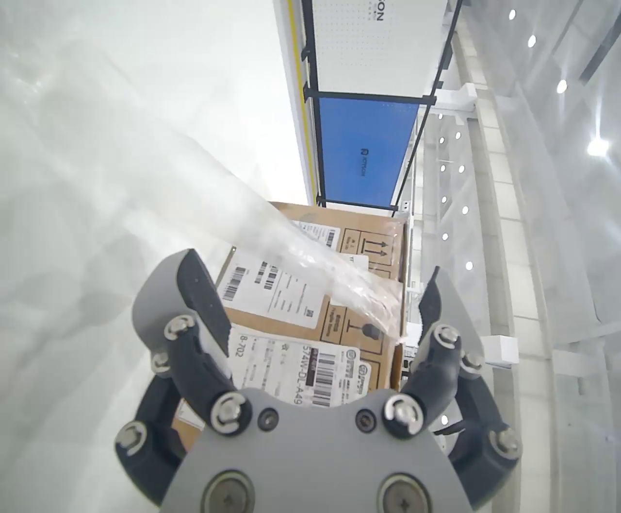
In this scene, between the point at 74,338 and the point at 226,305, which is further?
the point at 226,305

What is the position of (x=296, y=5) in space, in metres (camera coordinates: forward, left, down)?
(1.591, 0.157, -1.852)

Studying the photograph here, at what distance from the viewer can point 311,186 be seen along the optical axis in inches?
116.66

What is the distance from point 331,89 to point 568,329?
5078 millimetres

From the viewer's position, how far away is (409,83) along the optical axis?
185.0 cm

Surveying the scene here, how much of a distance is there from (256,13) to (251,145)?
0.114 metres

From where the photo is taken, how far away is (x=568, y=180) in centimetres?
375.1

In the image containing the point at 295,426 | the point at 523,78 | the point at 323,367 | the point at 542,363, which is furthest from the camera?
the point at 523,78

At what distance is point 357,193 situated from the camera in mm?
3058

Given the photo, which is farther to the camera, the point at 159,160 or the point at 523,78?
the point at 523,78

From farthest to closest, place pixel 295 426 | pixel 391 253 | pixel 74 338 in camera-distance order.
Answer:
pixel 391 253
pixel 74 338
pixel 295 426

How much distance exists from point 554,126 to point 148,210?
6.500 metres

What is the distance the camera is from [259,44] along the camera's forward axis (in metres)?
0.211

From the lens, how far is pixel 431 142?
266.42 inches

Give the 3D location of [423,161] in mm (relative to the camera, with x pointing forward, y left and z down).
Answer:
(6639, -3083, -2761)

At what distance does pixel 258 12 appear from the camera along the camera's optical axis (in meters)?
0.198

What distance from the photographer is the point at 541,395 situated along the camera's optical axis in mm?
3537

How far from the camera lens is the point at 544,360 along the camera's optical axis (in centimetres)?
374.5

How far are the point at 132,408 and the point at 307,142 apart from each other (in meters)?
2.688

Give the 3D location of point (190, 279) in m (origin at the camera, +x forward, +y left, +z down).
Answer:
(0.092, 0.051, 0.009)

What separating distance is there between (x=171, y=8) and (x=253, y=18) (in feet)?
0.337

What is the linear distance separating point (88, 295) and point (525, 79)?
7495mm

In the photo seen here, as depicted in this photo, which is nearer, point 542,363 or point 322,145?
point 322,145
